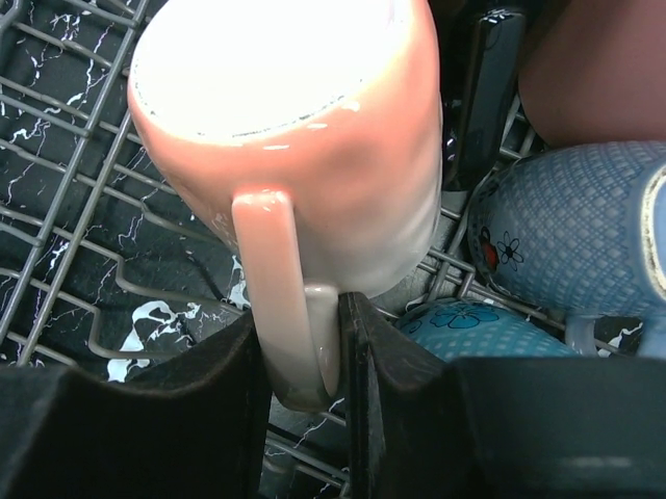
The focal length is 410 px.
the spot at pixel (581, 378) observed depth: 3 centimeters
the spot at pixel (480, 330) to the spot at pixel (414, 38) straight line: 10 centimeters
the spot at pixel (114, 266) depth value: 21 centimeters
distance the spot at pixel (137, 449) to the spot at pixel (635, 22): 17 centimeters
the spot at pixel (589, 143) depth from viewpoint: 15 centimeters
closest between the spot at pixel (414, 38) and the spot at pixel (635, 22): the spot at pixel (414, 38)
